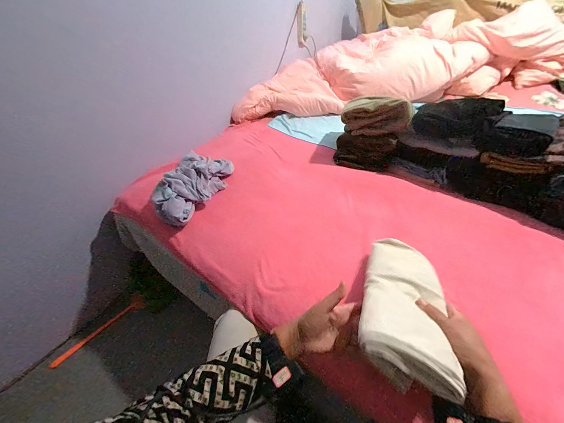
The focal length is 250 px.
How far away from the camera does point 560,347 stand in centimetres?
42.6

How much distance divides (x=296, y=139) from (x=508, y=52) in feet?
3.954

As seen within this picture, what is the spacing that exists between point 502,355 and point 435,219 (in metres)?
0.360

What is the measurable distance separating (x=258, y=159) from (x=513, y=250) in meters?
0.818

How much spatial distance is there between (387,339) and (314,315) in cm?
12.7

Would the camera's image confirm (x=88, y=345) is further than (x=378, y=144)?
Yes

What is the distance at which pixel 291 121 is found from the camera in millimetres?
1274

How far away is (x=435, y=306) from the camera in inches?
16.81

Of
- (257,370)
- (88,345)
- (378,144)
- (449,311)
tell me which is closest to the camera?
(257,370)

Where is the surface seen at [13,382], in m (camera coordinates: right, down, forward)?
(-1.020, 0.649, 0.948)

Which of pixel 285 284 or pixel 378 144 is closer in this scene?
pixel 285 284

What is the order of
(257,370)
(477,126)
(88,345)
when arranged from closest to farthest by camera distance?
(257,370) < (477,126) < (88,345)

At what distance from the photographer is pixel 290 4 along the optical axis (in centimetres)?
153.5

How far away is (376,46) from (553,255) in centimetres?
137.3

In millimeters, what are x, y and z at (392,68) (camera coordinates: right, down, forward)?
(545, -703, 1227)

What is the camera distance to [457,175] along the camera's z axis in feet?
2.535

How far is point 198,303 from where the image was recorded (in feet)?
2.919

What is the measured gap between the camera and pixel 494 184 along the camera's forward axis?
2.316ft

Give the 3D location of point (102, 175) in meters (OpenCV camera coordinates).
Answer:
(-0.629, -0.127, 0.878)

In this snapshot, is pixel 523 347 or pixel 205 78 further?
pixel 205 78

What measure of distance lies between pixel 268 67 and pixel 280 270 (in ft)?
4.892

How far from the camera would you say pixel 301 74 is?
4.576ft

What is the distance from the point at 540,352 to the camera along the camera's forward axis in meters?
0.425
